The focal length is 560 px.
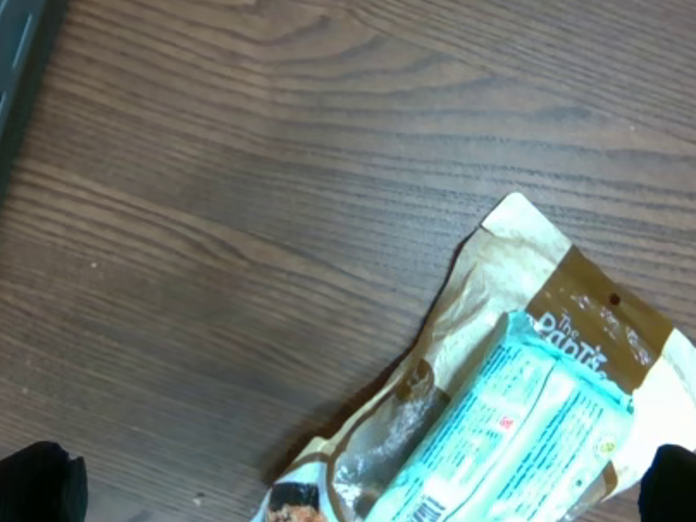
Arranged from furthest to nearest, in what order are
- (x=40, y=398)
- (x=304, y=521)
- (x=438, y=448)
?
(x=40, y=398), (x=304, y=521), (x=438, y=448)

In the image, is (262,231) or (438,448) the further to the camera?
(262,231)

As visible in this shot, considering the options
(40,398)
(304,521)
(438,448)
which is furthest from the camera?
(40,398)

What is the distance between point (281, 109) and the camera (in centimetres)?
29.6

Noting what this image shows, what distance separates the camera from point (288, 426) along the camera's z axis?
0.988ft

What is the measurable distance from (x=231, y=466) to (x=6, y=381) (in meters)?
0.13

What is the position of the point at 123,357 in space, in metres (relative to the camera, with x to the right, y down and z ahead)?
(-0.121, 0.052, 0.298)

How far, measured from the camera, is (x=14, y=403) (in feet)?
0.97

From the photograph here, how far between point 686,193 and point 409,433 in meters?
0.20

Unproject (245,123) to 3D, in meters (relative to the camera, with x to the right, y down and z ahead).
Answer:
(-0.054, -0.072, 0.296)

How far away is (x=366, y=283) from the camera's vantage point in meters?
0.30

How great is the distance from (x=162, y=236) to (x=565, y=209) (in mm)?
215

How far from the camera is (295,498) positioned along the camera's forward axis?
0.28 metres

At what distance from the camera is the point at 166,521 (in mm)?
301

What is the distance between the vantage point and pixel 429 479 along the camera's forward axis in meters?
0.25

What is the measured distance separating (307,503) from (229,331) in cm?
9.7

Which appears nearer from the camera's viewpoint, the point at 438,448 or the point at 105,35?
the point at 438,448

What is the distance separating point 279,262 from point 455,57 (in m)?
0.14

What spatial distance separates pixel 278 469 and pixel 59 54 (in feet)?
0.82

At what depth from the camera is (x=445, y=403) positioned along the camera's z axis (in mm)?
265

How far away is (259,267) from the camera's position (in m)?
0.30

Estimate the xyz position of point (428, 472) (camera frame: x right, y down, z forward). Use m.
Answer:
(0.036, 0.097, 0.252)

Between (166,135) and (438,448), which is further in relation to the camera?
(166,135)
